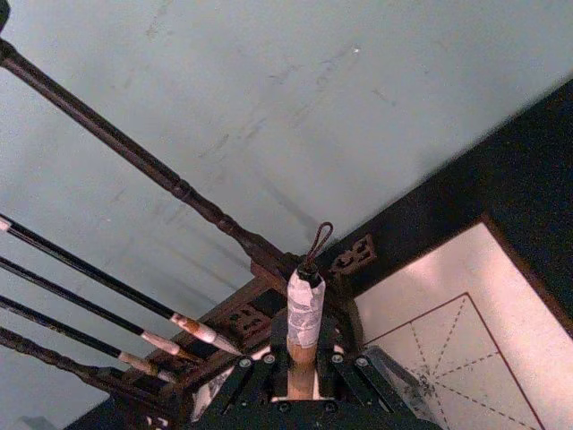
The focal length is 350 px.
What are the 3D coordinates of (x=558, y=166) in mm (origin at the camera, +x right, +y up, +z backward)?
(219, 39, -280)

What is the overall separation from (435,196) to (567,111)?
0.13m

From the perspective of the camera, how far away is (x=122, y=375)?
0.38m

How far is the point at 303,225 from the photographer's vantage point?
1.382 ft

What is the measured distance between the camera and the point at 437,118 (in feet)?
1.13

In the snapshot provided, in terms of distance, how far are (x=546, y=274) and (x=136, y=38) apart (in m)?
0.36

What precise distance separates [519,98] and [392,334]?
25.5cm

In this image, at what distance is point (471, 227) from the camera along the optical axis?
0.30m

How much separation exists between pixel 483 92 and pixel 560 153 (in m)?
0.09

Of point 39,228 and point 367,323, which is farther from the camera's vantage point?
point 39,228

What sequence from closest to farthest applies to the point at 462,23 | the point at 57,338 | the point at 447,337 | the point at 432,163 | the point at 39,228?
1. the point at 447,337
2. the point at 462,23
3. the point at 432,163
4. the point at 39,228
5. the point at 57,338

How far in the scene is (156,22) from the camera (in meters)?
0.29

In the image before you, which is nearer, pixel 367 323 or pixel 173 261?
pixel 367 323

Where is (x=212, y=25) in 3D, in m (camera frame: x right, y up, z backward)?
(-0.059, 0.157, -0.290)

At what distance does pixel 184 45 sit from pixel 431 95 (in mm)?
228

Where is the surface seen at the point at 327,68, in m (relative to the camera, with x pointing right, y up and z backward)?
(0.038, 0.131, -0.314)

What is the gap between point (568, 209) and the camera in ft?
0.83

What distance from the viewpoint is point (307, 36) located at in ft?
0.98

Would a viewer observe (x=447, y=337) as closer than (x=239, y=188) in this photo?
Yes

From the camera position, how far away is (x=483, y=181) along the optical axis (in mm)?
324

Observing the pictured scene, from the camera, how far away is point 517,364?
21.8 centimetres

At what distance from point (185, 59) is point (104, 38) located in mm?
68

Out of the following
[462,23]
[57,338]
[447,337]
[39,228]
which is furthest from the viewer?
[57,338]
